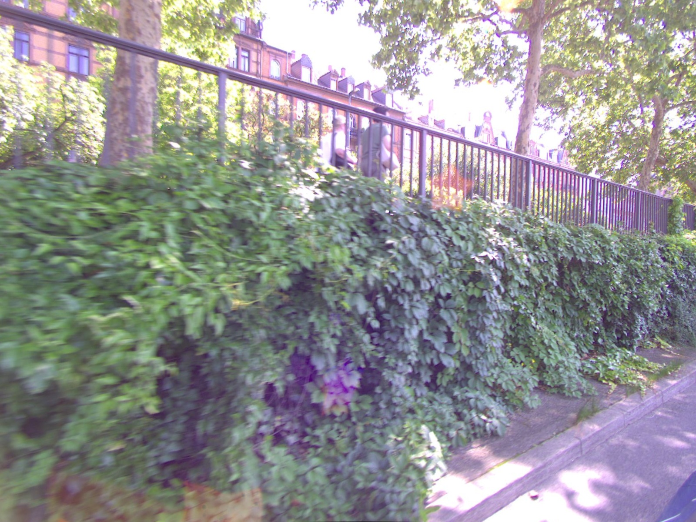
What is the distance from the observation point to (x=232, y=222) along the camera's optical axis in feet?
8.09

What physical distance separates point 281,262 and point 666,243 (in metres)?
7.86

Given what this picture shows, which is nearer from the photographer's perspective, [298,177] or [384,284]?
[384,284]

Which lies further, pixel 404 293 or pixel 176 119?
pixel 404 293

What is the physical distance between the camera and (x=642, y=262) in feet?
19.3

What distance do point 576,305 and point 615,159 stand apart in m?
35.4

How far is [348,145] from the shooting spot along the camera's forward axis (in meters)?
3.53

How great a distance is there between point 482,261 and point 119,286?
2.91 metres

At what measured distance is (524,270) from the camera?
14.3ft

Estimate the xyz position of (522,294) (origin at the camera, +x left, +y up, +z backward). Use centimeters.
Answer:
(-178, -33, -434)

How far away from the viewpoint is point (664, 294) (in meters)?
7.07

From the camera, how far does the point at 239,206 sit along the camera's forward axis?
2479 millimetres

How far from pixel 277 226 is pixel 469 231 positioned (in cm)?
185

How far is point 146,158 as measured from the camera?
238 cm

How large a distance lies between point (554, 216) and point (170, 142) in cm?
506

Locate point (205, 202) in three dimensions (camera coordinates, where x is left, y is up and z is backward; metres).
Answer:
(0.83, 0.33, -2.55)

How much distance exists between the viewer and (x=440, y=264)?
3.40 metres

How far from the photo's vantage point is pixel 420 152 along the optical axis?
164 inches

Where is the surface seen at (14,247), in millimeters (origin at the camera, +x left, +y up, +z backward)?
(1437, 56, -1918)

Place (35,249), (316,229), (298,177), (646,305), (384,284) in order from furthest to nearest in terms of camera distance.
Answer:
(646,305) > (298,177) > (384,284) > (316,229) > (35,249)

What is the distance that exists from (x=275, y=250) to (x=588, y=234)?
4.58 metres

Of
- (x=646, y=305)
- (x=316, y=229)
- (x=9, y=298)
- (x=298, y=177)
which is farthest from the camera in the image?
(x=646, y=305)

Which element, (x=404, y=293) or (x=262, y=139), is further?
(x=404, y=293)
